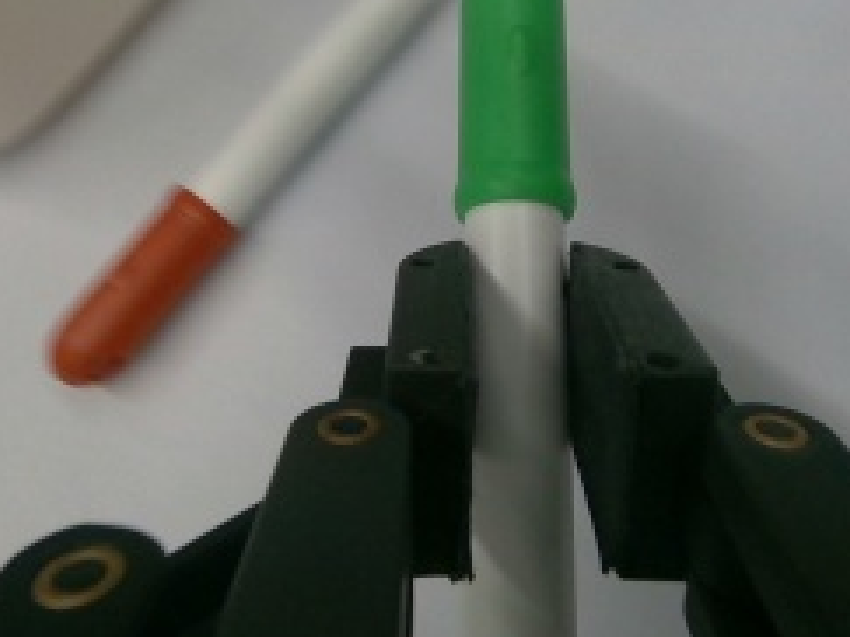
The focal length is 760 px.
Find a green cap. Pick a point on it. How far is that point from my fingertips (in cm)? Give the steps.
Where the fingertips would meet: pixel (500, 307), depth ≈ 11.2 cm
Green cap: pixel (512, 75), depth ≈ 10.9 cm
Forward = object depth - fingertip depth = 10.9 - 11.2 = -0.3 cm
Right of the fingertips ≈ 0.2 cm
Down from the fingertips ≈ -3.4 cm
Distance = sqrt(forward^2 + right^2 + down^2) = sqrt((-0.3)^2 + 0.2^2 + (-3.4)^2) = 3.4 cm
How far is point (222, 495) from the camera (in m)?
0.152
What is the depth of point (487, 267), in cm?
9.8
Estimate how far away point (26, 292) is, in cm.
17.5
